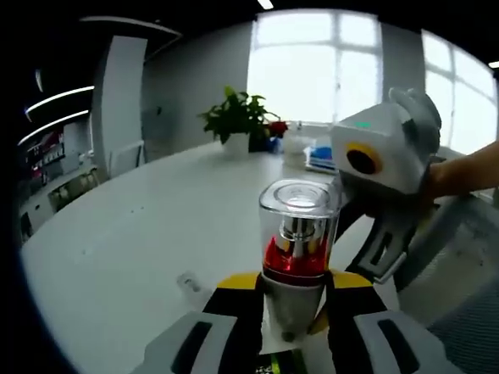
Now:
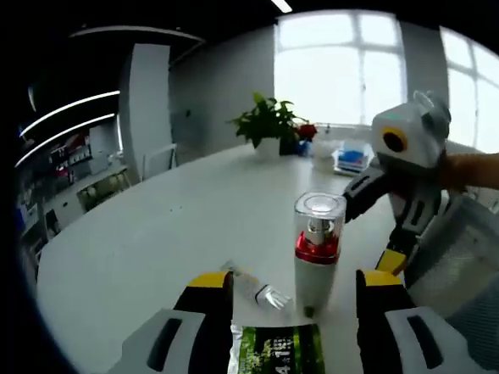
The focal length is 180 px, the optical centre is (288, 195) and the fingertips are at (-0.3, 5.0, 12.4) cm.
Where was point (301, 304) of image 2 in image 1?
[278, 328]
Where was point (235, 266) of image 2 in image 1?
[194, 278]
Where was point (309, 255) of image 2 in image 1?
[284, 275]
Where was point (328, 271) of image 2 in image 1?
[313, 293]
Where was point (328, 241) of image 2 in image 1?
[312, 253]
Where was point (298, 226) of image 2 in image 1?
[266, 230]
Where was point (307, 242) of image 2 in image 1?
[281, 253]
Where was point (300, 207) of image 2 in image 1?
[268, 201]
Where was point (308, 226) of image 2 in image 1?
[282, 231]
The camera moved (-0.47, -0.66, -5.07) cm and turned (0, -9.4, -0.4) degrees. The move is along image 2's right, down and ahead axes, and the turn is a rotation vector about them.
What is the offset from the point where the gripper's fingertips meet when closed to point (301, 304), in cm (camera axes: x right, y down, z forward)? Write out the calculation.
Match in image 1: (278, 328)
Lens distortion: too large to triangulate
Depth: about 17.4 cm
Right of the camera: about 1.4 cm
Down from the camera: about 12.3 cm
Offset = (right, down, depth) - fingertips = (1.4, 12.3, 17.4) - (-0.3, 5.0, 12.4) = (1.7, 7.3, 5.0) cm
Between the fingers? no
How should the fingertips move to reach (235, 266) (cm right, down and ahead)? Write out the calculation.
Match in image 1: (194, 278)
Lens distortion: too large to triangulate
Depth: about 24.9 cm
Right of the camera: about -8.1 cm
Down from the camera: about 10.9 cm
Offset = (right, down, depth) - fingertips = (-8.1, 10.9, 24.9) - (-0.3, 5.0, 12.4) = (-7.8, 5.9, 12.5) cm
Between the fingers? no
